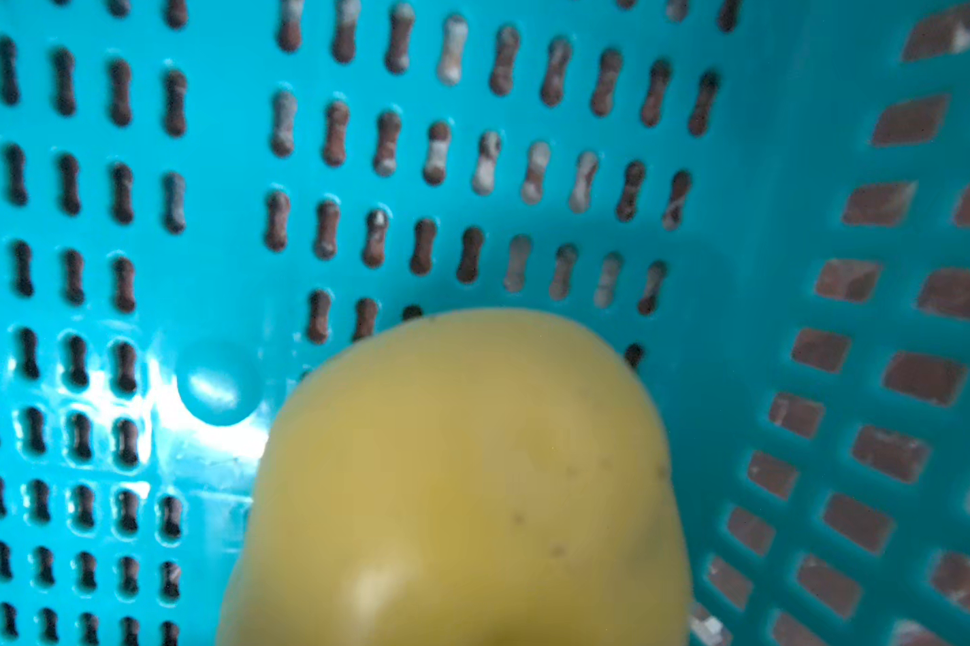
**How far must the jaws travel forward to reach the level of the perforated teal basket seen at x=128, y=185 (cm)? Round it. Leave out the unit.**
3

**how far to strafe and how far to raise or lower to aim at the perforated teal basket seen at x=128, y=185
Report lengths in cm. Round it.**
left by 6, up by 8

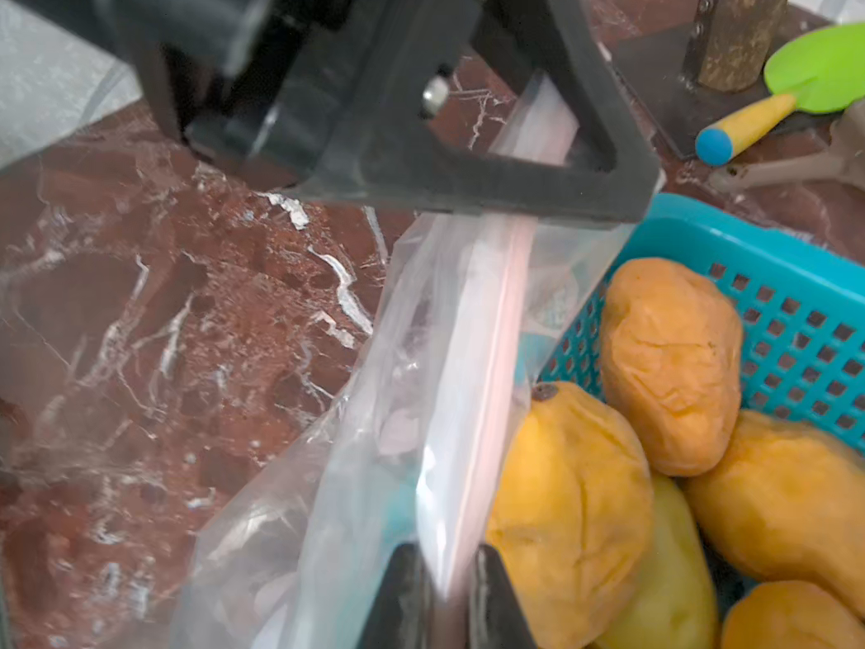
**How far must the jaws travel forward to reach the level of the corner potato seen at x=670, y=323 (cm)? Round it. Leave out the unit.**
13

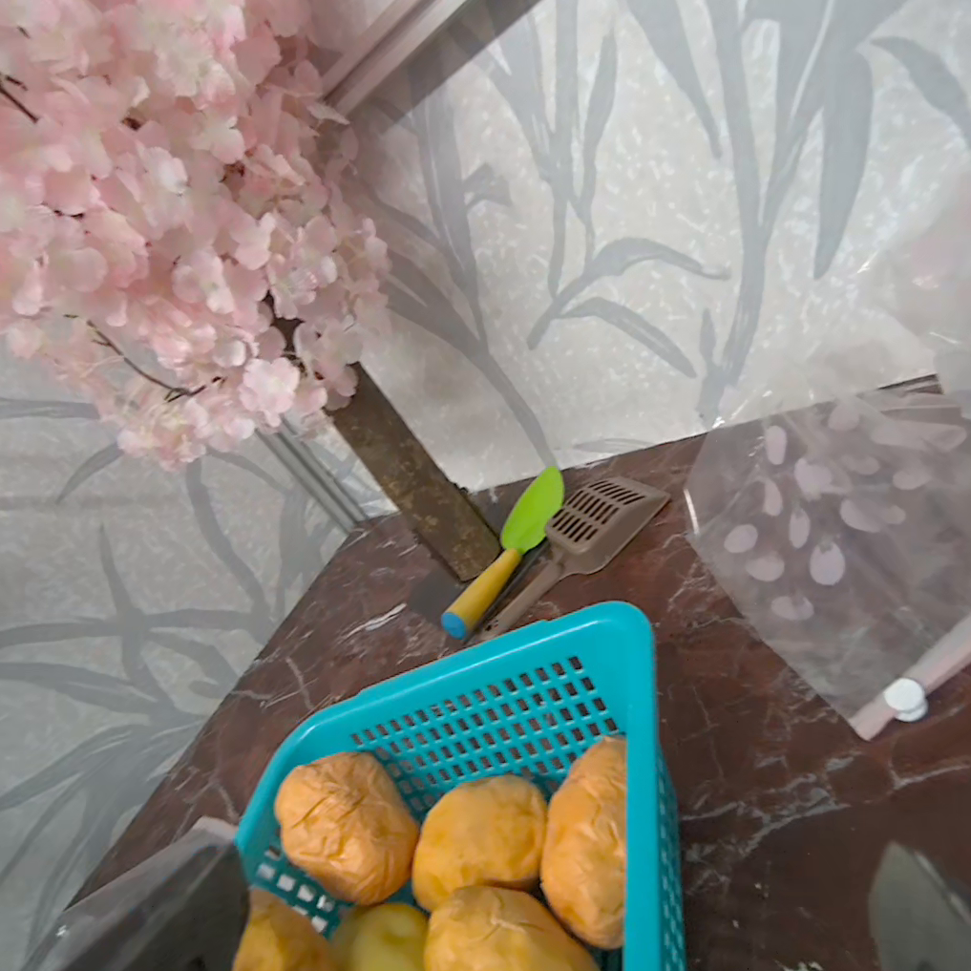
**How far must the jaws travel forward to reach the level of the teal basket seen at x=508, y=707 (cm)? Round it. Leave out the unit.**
22

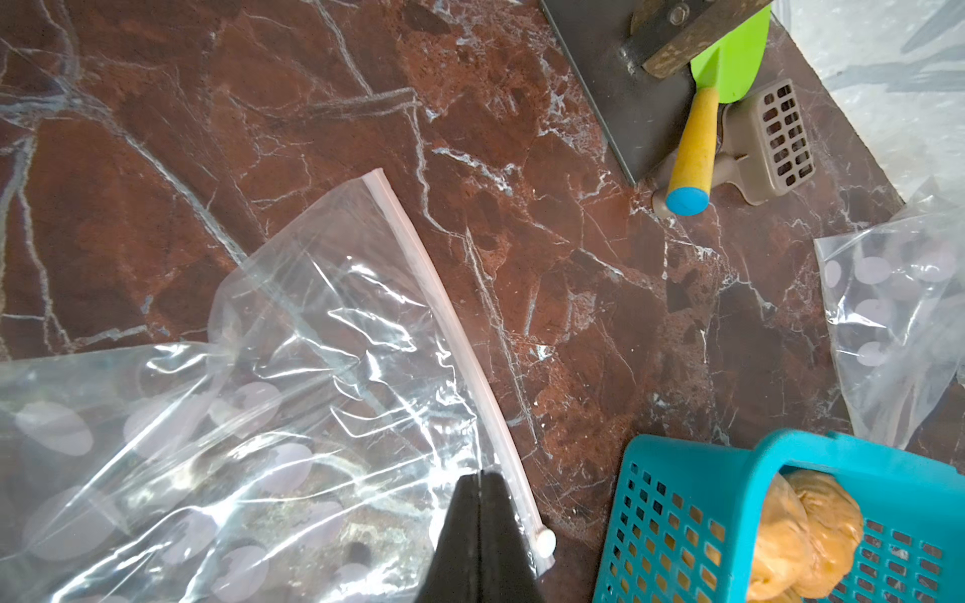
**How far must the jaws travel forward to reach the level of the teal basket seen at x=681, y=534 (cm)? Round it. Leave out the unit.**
5

